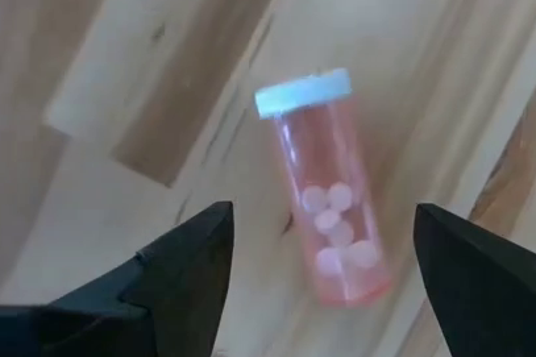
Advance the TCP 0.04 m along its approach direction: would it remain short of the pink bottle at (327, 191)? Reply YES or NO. NO
